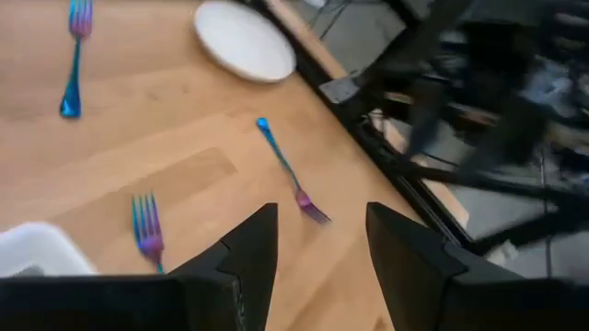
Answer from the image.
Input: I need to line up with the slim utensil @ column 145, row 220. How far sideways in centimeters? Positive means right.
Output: -17.0
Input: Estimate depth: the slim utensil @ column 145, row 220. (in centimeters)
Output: 31.3
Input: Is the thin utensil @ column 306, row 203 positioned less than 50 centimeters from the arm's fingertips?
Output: yep
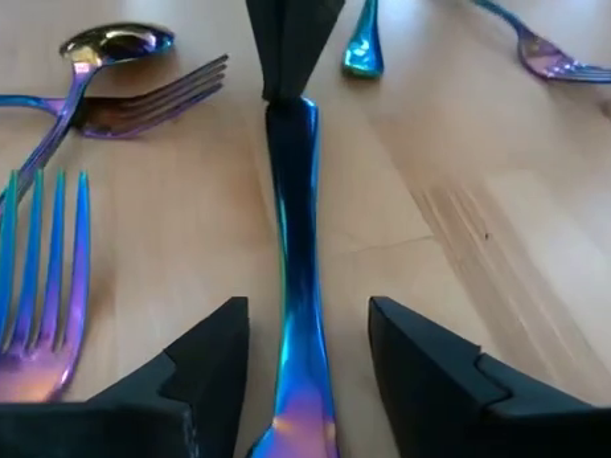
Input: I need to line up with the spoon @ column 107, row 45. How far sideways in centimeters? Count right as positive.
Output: -8.2
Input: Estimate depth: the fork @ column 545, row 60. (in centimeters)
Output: 18.8
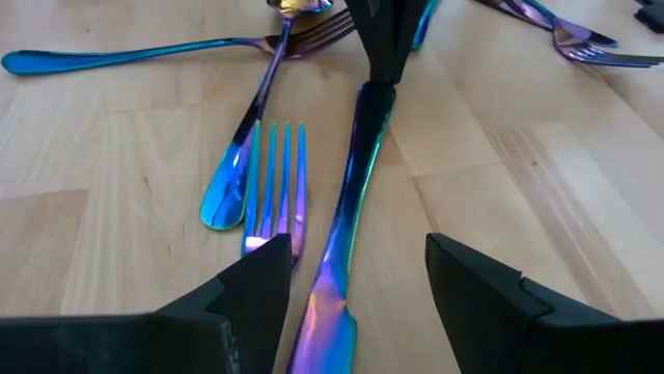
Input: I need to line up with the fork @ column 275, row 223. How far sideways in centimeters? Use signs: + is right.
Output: -3.4
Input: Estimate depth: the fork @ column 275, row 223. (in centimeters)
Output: 13.8
